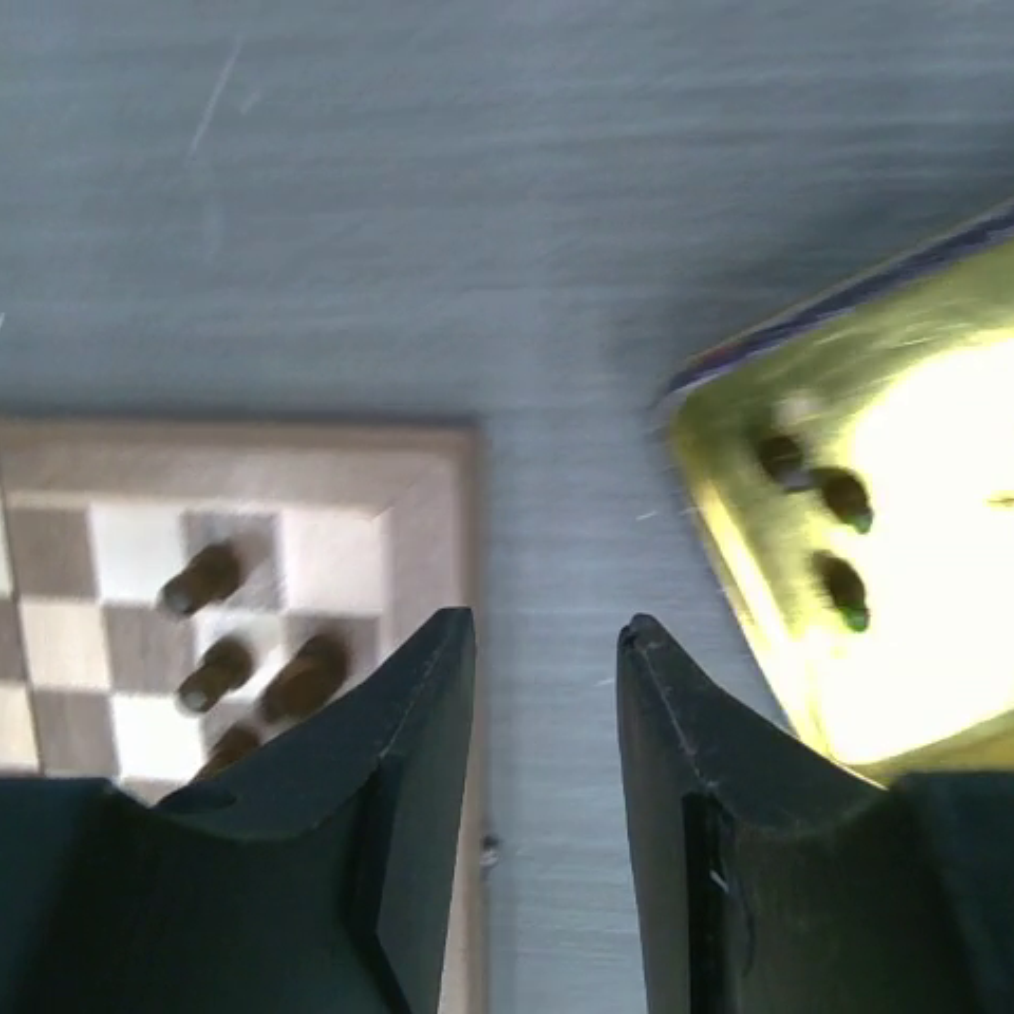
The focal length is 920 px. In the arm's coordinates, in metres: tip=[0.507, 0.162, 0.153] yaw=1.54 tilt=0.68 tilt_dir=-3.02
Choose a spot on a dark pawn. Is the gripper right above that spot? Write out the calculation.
Dark pawn: pixel (210, 579)
Spot straight below the gripper: (599, 489)
Error right in the picture ≈ -0.107 m
Error up in the picture ≈ -0.022 m
Picture right, in the arm's axes = (cos(yaw), sin(yaw)) = (cos(1.54), sin(1.54)) = (0.031, 1.000)
Picture up, in the arm's axes = (-sin(yaw), cos(yaw)) = (-1.000, 0.031)
Move = error right × picture right + error up × picture up = -0.107 × (0.031, 1.000) + (-0.022) × (-1.000, 0.031) = (0.019, -0.108) m
Target = tip + move = (0.507, 0.162) + (0.019, -0.108) = (0.526, 0.054) m
Length of the move = √(0.019² + (-0.108)²) = 0.110 m
Lined up (within 0.02 m)? 0.110 ≥ 0.02, so no
